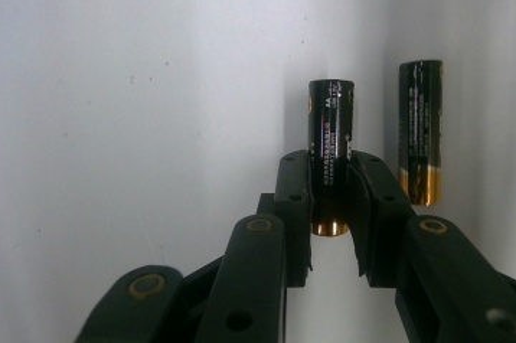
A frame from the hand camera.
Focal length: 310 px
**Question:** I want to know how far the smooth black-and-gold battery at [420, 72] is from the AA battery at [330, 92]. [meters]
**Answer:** 0.036 m

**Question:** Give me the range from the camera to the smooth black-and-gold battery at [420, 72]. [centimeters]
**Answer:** 10.1 cm

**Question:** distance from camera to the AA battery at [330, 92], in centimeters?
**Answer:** 8.5 cm

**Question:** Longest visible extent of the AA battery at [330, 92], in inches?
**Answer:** 1.8 in

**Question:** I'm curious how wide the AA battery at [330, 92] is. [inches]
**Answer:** 0.4 in

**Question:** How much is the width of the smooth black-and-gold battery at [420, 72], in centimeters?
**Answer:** 1.3 cm

